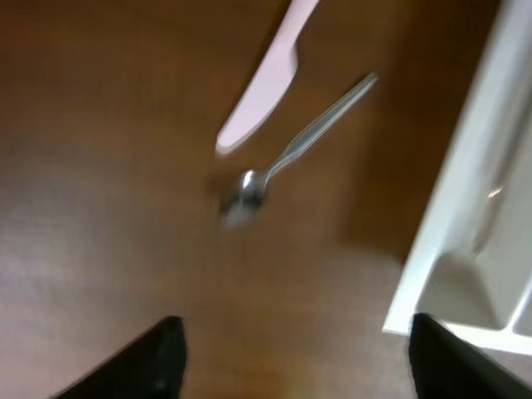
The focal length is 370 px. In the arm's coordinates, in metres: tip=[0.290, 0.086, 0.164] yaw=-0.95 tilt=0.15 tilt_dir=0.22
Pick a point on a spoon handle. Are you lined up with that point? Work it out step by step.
Spoon handle: at (305, 139)
Where the gripper would land: (285, 175)
Error right in the picture ≈ 0.014 m
Error up in the picture ≈ 0.025 m
Picture right, in the arm's axes = (cos(yaw), sin(yaw)) = (cos(-0.95), sin(-0.95)) = (0.582, -0.813)
Picture up, in the arm's axes = (-sin(yaw), cos(yaw)) = (0.813, 0.582)
Move = error right × picture right + error up × picture up = 0.014 × (0.582, -0.813) + 0.025 × (0.813, 0.582) = (0.028, 0.003) m
New position = tip + move = (0.290, 0.086) + (0.028, 0.003) = (0.318, 0.089) m
Distance to move = √(0.028² + 0.003²) = 0.028 m
Lined up (within 0.02 m)? 0.028 ≥ 0.02, so no
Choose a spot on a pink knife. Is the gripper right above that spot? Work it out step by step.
Pink knife: at (270, 83)
Where the gripper would land: (285, 175)
Error right in the picture ≈ -0.010 m
Error up in the picture ≈ 0.062 m
Picture right, in the arm's axes = (cos(yaw), sin(yaw)) = (cos(-0.95), sin(-0.95)) = (0.582, -0.813)
Picture up, in the arm's axes = (-sin(yaw), cos(yaw)) = (0.813, 0.582)
Move = error right × picture right + error up × picture up = -0.010 × (0.582, -0.813) + 0.062 × (0.813, 0.582) = (0.045, 0.044) m
New position = tip + move = (0.290, 0.086) + (0.045, 0.044) = (0.335, 0.130) m
Distance to move = √(0.045² + 0.044²) = 0.063 m
Lined up (within 0.02 m)? 0.063 ≥ 0.02, so no
